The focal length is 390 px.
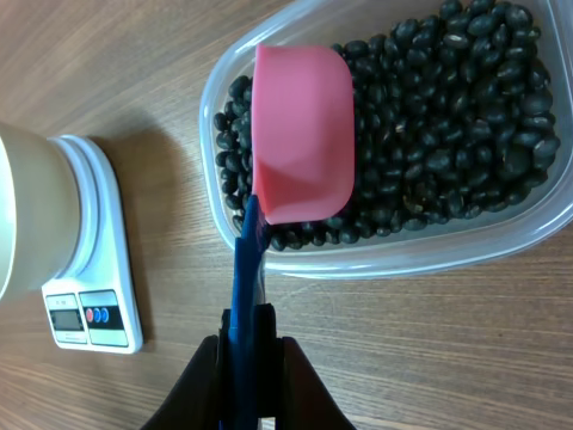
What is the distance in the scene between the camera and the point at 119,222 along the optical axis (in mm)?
346

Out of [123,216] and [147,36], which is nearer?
[147,36]

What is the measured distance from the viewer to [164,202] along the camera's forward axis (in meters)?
0.33

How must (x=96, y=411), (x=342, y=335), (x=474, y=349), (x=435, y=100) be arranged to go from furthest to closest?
(x=96, y=411)
(x=342, y=335)
(x=474, y=349)
(x=435, y=100)

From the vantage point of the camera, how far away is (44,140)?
0.32 metres

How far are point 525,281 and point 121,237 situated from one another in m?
0.30

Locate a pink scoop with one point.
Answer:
(306, 131)

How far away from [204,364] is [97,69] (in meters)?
0.39

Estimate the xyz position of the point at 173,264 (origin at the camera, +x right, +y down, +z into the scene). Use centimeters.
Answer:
(-9.8, 4.3, 32.6)

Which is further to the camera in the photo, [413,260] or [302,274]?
[302,274]

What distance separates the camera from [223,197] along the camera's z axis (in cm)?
19.8

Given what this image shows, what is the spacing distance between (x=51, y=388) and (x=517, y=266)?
52.5cm

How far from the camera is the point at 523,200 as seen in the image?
0.536ft

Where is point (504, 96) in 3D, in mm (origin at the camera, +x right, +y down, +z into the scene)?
(86, -47, 161)

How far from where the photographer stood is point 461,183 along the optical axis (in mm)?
176

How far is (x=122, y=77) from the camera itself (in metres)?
0.35

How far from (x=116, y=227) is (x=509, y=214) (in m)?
0.30

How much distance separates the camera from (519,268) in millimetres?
195
